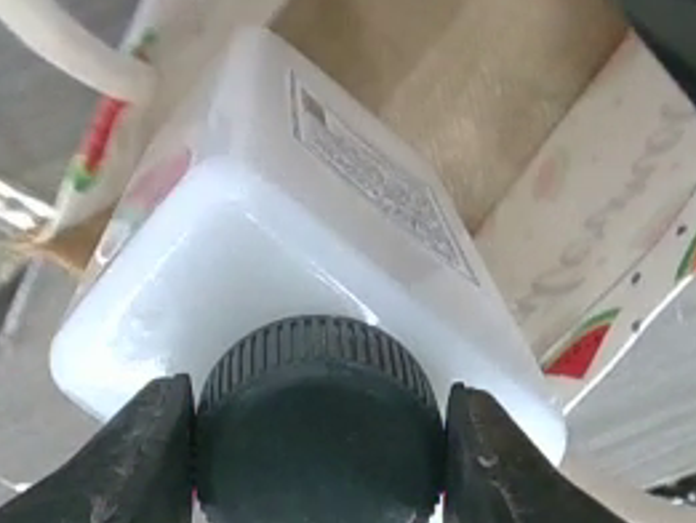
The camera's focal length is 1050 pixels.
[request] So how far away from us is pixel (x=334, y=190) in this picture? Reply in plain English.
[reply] Pixel (x=334, y=190) sits about 17 cm away.
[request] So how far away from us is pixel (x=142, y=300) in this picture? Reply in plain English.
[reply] Pixel (x=142, y=300) sits about 15 cm away.
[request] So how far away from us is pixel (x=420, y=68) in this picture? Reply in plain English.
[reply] Pixel (x=420, y=68) sits about 41 cm away.
